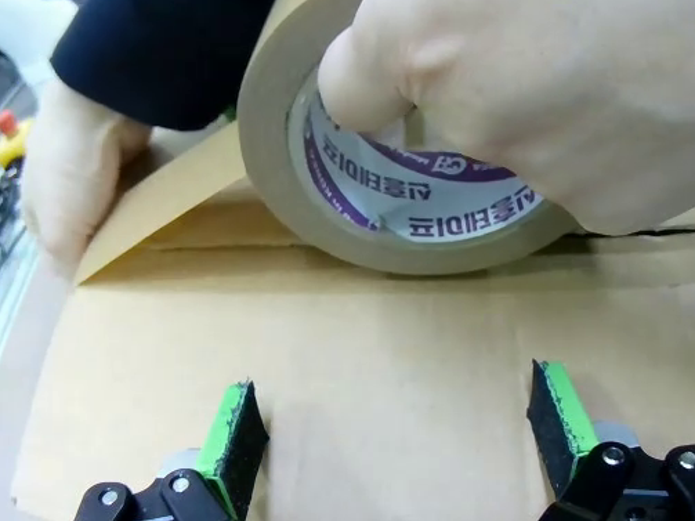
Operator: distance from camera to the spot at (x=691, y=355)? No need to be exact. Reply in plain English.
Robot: Around 13cm.
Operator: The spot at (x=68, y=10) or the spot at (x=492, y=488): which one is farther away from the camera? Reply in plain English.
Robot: It's the spot at (x=68, y=10).
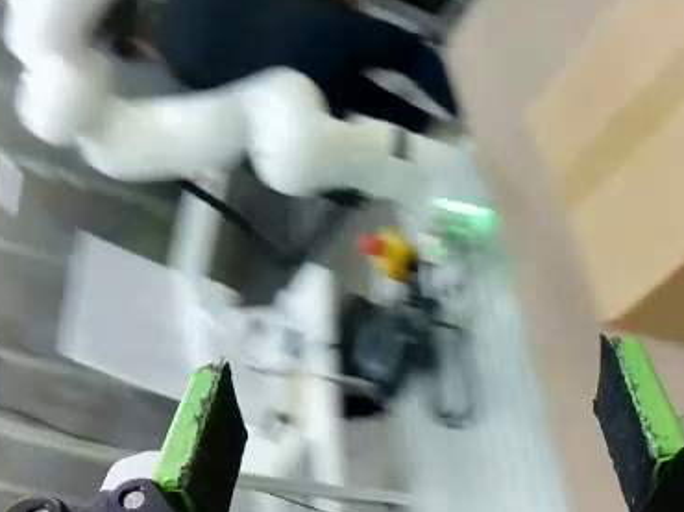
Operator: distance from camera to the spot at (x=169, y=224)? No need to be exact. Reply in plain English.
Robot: Around 410cm.
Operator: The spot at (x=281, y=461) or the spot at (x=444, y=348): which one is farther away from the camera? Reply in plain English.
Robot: It's the spot at (x=281, y=461).
